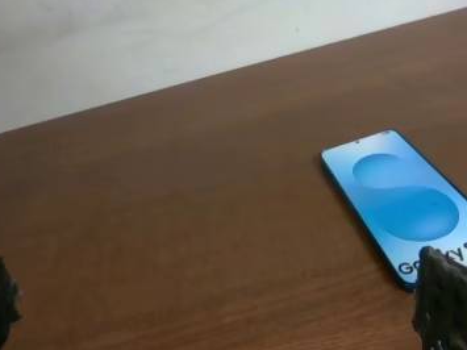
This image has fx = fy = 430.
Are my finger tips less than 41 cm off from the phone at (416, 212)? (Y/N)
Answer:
Y
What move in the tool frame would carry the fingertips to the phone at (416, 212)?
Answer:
right 14.4 cm, down 11.8 cm and forward 17.8 cm
